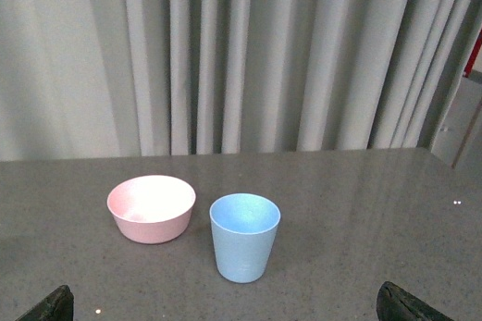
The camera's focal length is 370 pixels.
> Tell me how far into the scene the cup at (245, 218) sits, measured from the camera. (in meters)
0.448 m.
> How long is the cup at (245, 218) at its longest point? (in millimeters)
105 mm.
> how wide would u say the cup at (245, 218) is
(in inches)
2.6 in.
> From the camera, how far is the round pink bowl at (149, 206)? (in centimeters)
56.1 cm.
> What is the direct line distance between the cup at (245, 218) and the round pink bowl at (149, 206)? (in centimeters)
17.3 cm.
